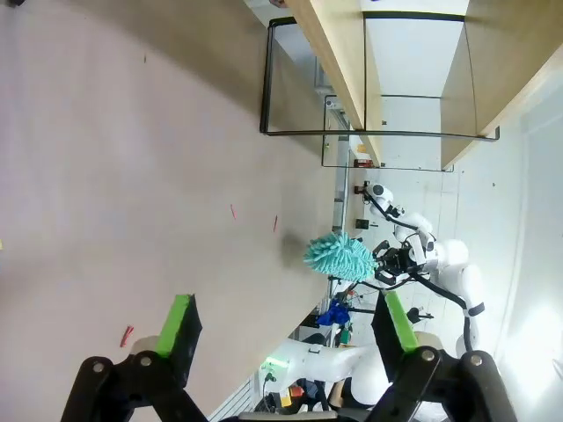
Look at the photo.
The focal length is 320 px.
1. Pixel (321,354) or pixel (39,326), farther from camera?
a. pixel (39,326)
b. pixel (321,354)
b
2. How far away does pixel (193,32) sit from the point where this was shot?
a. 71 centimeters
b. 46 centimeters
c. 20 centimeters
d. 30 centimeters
d
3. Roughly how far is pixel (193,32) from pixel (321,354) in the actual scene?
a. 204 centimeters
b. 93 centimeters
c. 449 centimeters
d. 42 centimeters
b
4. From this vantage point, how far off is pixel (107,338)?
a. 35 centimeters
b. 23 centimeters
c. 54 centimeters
b
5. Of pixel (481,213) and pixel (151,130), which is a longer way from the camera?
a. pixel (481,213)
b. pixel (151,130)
a
